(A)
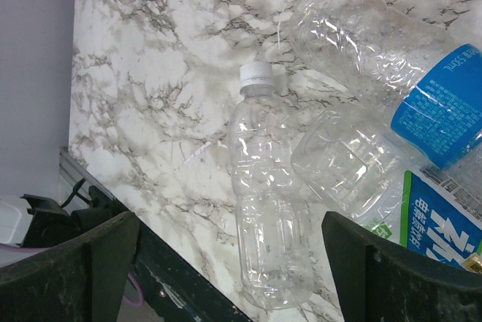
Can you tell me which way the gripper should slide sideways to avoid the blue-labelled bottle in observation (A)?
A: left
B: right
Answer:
A
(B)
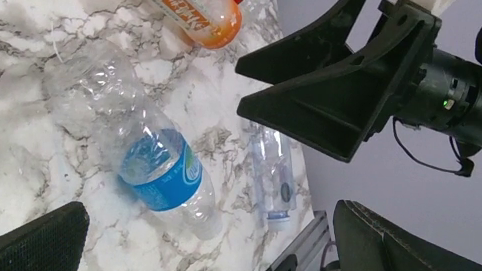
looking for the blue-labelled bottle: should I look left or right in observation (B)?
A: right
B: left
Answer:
B
